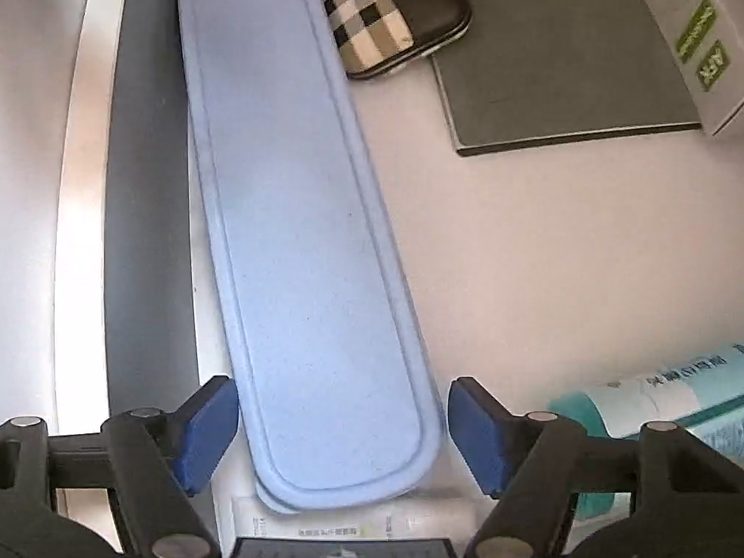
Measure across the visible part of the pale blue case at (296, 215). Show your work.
True span ≈ 5.4 cm
Edge pixels: (208, 234), (381, 197)
Apparent span = √((381 − 208)² + (234 − 197)²) = 177 px
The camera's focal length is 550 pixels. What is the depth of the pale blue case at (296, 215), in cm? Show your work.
Distance from the camera = focal length × true span / apparent span = 550 × 5.4 / 177 = 16.8 cm
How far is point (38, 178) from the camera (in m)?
0.135
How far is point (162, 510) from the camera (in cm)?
6.4
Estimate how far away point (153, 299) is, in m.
0.167
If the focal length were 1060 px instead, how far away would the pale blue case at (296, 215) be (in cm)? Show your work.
Distance from the camera = focal length × true span / apparent span = 1060 × 5.4 / 177 = 32.3 cm
